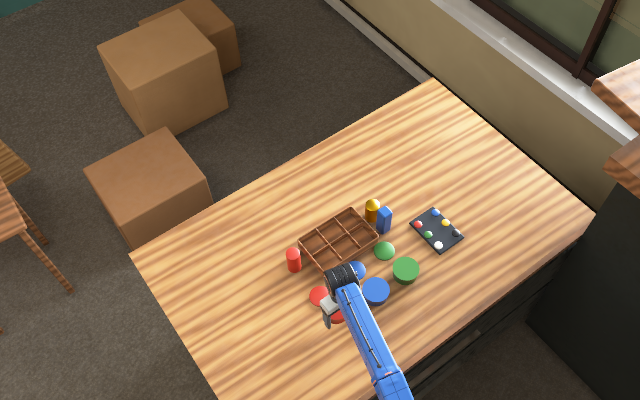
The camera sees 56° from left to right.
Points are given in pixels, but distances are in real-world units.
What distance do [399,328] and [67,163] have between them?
2445 mm

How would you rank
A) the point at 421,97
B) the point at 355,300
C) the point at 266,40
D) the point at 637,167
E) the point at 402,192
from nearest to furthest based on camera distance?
1. the point at 355,300
2. the point at 637,167
3. the point at 402,192
4. the point at 421,97
5. the point at 266,40

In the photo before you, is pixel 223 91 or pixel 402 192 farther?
pixel 223 91

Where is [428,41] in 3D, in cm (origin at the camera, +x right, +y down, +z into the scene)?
(66.0, -96.4, 362.6)

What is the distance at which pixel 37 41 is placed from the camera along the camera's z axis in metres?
4.222

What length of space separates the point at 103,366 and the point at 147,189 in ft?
2.924

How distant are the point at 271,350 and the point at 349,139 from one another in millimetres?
982

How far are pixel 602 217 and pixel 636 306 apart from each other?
38.6cm

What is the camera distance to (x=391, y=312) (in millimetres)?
2127

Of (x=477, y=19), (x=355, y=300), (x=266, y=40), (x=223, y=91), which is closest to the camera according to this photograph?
(x=355, y=300)

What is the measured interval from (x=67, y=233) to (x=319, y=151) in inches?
65.12

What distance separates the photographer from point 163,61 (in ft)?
11.005

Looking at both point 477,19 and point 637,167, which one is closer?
point 637,167

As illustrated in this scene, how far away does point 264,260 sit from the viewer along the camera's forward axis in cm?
225.7

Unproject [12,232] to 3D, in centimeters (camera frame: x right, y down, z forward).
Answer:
(-132.5, 14.0, 257.0)

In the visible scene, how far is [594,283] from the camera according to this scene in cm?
235.3

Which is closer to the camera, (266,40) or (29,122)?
(29,122)

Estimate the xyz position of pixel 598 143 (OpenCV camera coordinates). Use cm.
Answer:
(136.0, -27.6, 291.2)

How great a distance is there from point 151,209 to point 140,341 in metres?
0.657

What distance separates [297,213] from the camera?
2.372 m

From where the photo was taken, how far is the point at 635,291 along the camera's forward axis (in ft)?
7.149

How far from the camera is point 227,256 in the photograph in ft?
7.451

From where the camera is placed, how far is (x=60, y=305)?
3.080m
